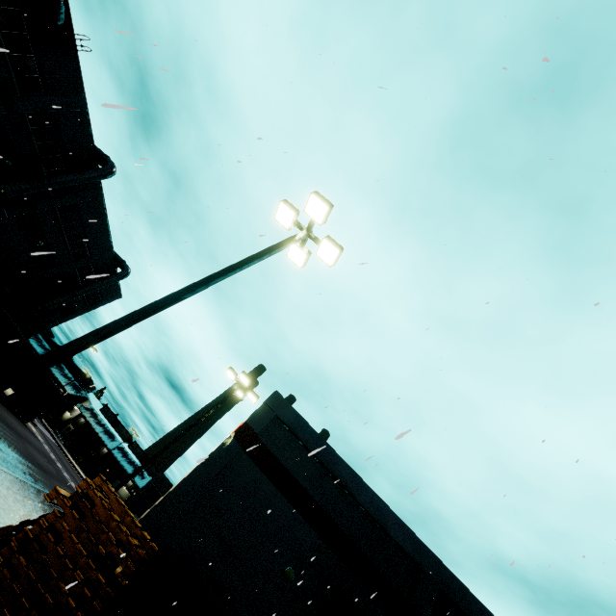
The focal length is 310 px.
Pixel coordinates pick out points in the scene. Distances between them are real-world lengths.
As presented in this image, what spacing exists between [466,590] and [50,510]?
21.6m

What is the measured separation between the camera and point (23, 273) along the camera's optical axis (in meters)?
29.7

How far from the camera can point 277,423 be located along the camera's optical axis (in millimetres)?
16812

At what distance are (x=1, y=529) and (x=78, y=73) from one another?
2910 cm

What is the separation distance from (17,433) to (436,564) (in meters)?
32.0

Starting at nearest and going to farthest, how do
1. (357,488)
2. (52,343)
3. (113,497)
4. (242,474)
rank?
(113,497)
(242,474)
(357,488)
(52,343)

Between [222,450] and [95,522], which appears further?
[222,450]

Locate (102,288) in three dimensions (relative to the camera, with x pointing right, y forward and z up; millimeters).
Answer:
(-25624, 38406, 2460)

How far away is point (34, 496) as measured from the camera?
15.5m

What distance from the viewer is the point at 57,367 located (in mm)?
68688

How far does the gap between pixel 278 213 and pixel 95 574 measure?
9179 millimetres

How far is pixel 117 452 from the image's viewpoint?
6700 centimetres

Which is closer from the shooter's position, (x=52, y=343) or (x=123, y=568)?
(x=123, y=568)

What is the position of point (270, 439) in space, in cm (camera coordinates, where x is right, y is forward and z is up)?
(-195, 1620, -691)

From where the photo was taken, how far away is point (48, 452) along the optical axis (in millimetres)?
34875

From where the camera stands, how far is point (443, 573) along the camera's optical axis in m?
14.9

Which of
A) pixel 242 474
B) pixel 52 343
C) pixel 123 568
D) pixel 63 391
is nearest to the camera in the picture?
pixel 123 568

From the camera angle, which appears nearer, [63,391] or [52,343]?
[63,391]

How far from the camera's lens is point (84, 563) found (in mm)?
5637

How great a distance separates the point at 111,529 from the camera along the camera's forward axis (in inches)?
237

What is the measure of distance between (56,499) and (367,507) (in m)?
13.9

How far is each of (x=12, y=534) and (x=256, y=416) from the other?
10.5 meters

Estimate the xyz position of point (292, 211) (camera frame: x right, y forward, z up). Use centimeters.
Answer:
(-47, 912, 287)
